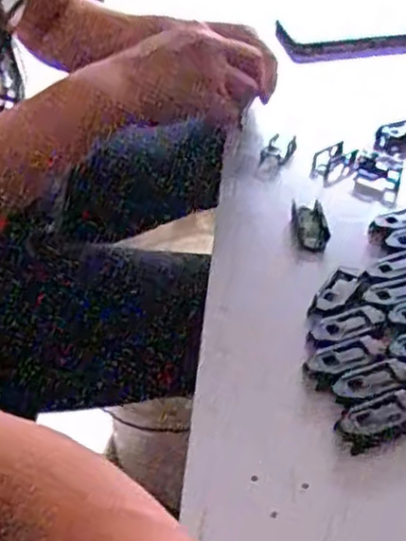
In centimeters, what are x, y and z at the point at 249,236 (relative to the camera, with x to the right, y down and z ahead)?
(3.7, -2.7, 56.9)

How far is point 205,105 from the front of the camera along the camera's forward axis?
566 millimetres

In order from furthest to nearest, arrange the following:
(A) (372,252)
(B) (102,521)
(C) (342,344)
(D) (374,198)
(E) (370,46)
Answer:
(E) (370,46) > (D) (374,198) > (A) (372,252) > (C) (342,344) > (B) (102,521)

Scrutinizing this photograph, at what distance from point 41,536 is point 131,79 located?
1.274 ft

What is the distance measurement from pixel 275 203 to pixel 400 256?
0.428 ft

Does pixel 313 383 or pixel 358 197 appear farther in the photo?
pixel 358 197

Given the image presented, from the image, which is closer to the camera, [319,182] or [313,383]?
[313,383]

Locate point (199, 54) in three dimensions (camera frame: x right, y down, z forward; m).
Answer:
(-0.002, -0.165, 0.556)

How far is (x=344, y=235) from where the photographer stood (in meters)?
0.524

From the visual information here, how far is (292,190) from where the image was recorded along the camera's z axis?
0.594 metres

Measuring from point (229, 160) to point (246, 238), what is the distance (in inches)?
3.87

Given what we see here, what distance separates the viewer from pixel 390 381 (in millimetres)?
409

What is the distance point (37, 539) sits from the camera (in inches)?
10.81

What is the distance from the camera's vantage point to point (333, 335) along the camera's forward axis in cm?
43.5

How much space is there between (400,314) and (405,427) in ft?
0.287

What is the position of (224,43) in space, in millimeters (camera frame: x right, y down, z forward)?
(18, -174, 558)

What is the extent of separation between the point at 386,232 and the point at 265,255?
92mm

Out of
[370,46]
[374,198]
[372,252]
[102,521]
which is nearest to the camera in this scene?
[102,521]

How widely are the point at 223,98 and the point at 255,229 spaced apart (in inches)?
4.13

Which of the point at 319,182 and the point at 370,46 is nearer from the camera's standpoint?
the point at 319,182

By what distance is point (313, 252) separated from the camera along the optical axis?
0.520 m

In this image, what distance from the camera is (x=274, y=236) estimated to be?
1.841 ft

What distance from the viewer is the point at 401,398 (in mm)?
396
